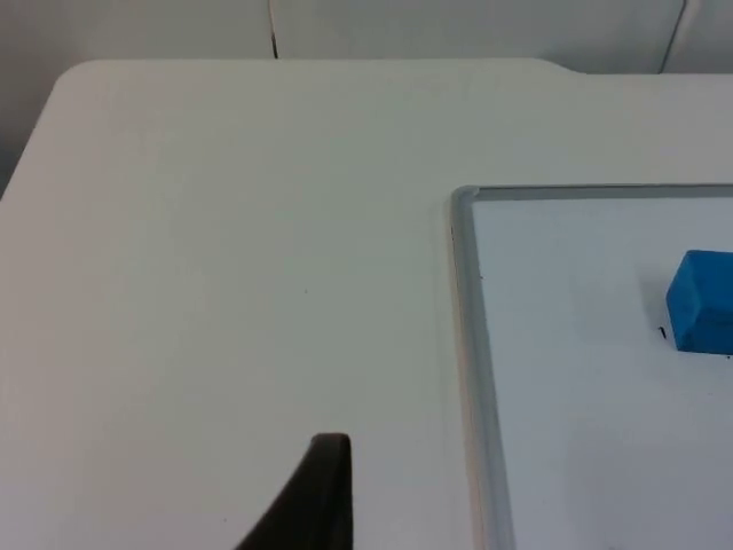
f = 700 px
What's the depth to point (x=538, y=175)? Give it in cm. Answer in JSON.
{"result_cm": 59.7}
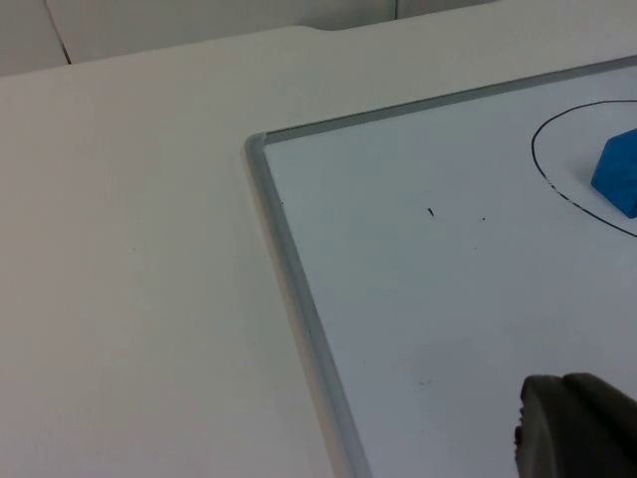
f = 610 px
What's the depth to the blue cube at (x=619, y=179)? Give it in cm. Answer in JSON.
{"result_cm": 51.1}
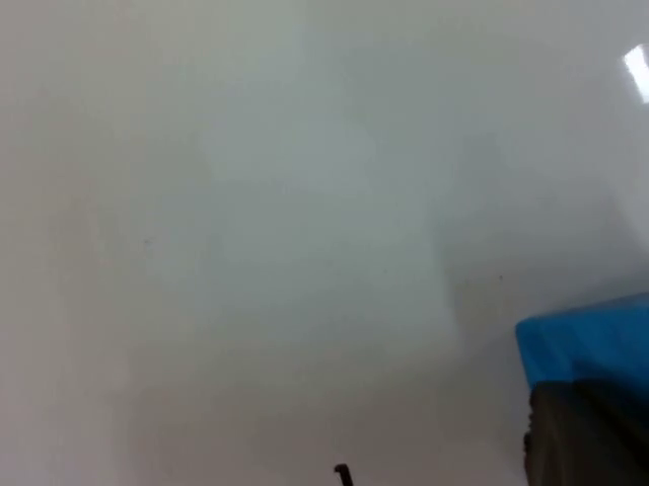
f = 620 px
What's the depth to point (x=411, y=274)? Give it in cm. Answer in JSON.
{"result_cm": 14.6}
